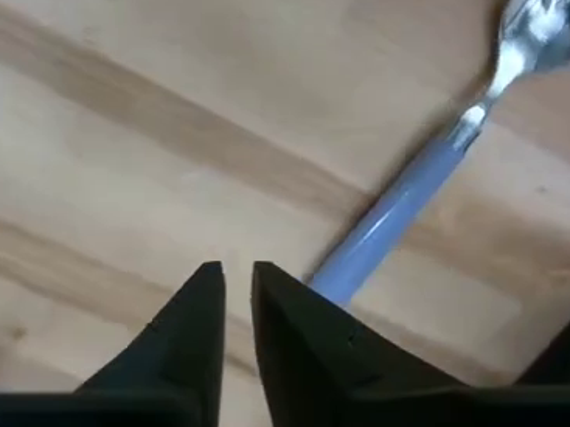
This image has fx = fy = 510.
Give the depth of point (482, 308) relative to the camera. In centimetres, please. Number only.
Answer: 22.2
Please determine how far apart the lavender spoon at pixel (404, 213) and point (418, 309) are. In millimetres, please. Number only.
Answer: 47
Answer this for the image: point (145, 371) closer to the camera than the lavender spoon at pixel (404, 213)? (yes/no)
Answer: Yes
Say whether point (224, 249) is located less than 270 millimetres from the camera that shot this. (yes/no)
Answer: Yes
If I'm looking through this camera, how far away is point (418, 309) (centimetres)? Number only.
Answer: 22.0
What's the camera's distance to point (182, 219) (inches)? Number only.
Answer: 7.7
